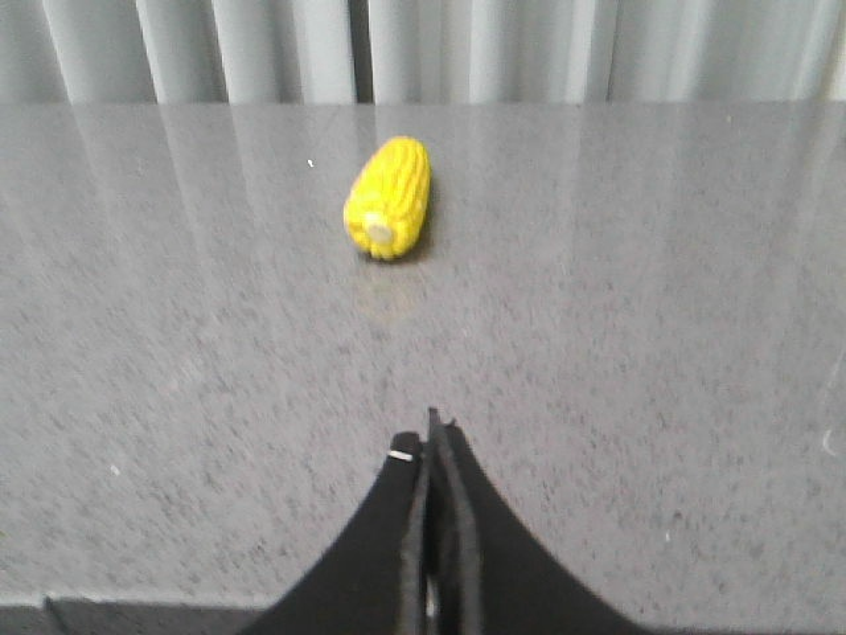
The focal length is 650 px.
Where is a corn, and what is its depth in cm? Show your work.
Pixel: (389, 195)
Edges: (354, 184), (426, 208)
Size in pixels = √((426 - 354)² + (208 - 184)²) = 76 px
Physical size ≈ 5.1 cm
Depth = focal length × physical size / size in pixels = 650 × 5.1 / 76 = 43.6 cm
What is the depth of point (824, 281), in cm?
39.7
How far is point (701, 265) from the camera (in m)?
0.419
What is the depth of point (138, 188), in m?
0.556
